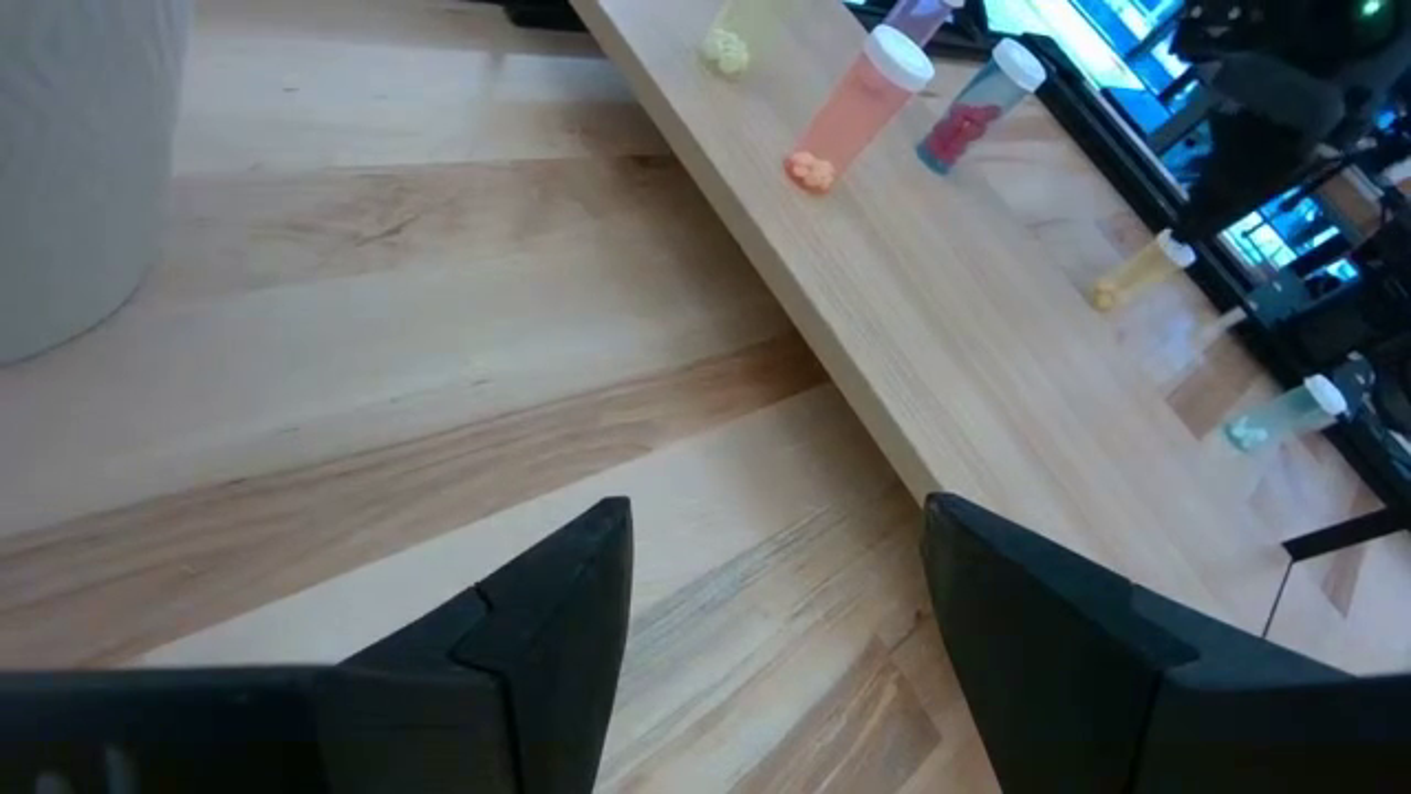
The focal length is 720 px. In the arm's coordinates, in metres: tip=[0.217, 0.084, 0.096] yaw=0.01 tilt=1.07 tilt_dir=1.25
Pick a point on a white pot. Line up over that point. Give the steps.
White pot: at (91, 51)
Going straight down, the gripper lands at: (535, 690)
Offset right in the image ≈ -0.123 m
Offset up in the image ≈ 0.077 m
Image right, in the arm's axes = (cos(yaw), sin(yaw)) = (cos(0.01), sin(0.01)) = (1.000, 0.010)
Image up, in the arm's axes = (-sin(yaw), cos(yaw)) = (-0.010, 1.000)
Move = offset right × image right + offset up × image up = -0.123 × (1.000, 0.010) + 0.077 × (-0.010, 1.000) = (-0.124, 0.076) m
Target = tip + move = (0.217, 0.084) + (-0.124, 0.076) = (0.093, 0.160) m
Distance to move = √((-0.124)² + 0.076²) = 0.145 m
Lined up already (within 0.02 m)? 0.145 ≥ 0.02, so no
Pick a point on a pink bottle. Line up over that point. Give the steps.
Pink bottle: at (894, 69)
Going straight down, the gripper lands at: (535, 690)
Offset right in the image ≈ 0.062 m
Offset up in the image ≈ 0.192 m
Image right, in the arm's axes = (cos(yaw), sin(yaw)) = (cos(0.01), sin(0.01)) = (1.000, 0.010)
Image up, in the arm's axes = (-sin(yaw), cos(yaw)) = (-0.010, 1.000)
Move = offset right × image right + offset up × image up = 0.062 × (1.000, 0.010) + 0.192 × (-0.010, 1.000) = (0.060, 0.193) m
Target = tip + move = (0.217, 0.084) + (0.060, 0.193) = (0.277, 0.277) m
Distance to move = √(0.060² + 0.193²) = 0.202 m
Lined up already (within 0.02 m)? 0.202 ≥ 0.02, so no
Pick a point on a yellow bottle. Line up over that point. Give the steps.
Yellow bottle: at (1169, 254)
Going straight down, the gripper lands at: (535, 690)
Offset right in the image ≈ 0.340 m
Offset up in the image ≈ 0.288 m
Image right, in the arm's axes = (cos(yaw), sin(yaw)) = (cos(0.01), sin(0.01)) = (1.000, 0.010)
Image up, in the arm's axes = (-sin(yaw), cos(yaw)) = (-0.010, 1.000)
Move = offset right × image right + offset up × image up = 0.340 × (1.000, 0.010) + 0.288 × (-0.010, 1.000) = (0.337, 0.291) m
Target = tip + move = (0.217, 0.084) + (0.337, 0.291) = (0.554, 0.375) m
Distance to move = √(0.337² + 0.291²) = 0.445 m
Lined up already (within 0.02 m)? 0.445 ≥ 0.02, so no
